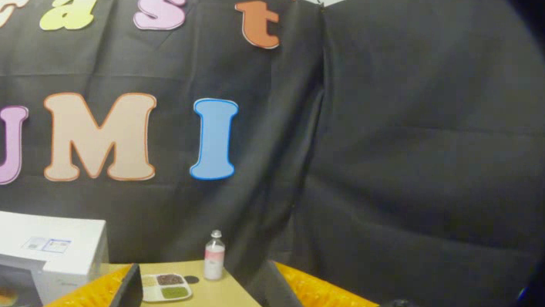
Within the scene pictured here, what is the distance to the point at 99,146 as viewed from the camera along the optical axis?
2.057 feet

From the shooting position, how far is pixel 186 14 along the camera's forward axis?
769 mm

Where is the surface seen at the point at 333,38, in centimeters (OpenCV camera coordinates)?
(31.3, -57.2, 99.2)

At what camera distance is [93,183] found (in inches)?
24.38

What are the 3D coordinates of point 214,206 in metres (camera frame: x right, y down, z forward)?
(-0.204, 0.219, 0.861)

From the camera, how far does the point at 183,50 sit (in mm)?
766

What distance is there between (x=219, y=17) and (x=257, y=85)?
13.88 inches

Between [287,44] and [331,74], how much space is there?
23.3 centimetres

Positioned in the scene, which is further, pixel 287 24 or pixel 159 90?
pixel 287 24

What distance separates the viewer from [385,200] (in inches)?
29.77

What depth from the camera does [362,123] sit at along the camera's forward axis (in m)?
0.870

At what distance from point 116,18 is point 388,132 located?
41.26 inches

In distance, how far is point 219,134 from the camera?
0.850m

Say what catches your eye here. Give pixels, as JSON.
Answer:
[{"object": "food", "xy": [4, 296]}]

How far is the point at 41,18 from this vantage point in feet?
1.476

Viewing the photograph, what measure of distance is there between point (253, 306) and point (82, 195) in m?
0.658

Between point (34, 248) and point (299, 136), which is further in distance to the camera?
point (299, 136)

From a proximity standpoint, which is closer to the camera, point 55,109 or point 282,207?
point 55,109
